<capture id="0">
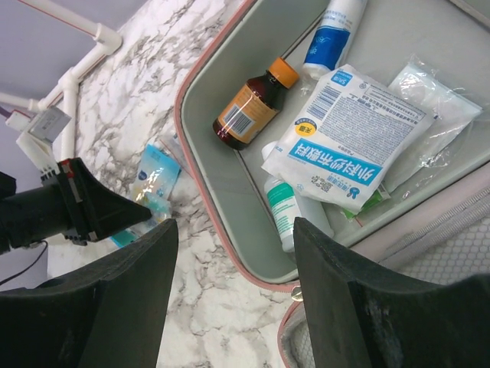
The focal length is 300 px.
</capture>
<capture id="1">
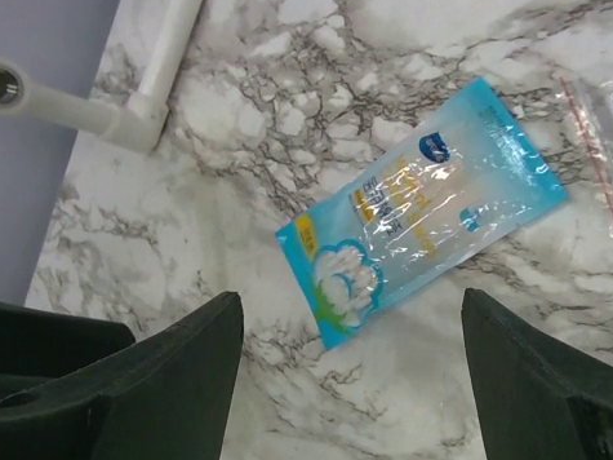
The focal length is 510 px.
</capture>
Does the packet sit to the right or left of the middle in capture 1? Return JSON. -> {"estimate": "right"}
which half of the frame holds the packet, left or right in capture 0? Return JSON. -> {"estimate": "right"}
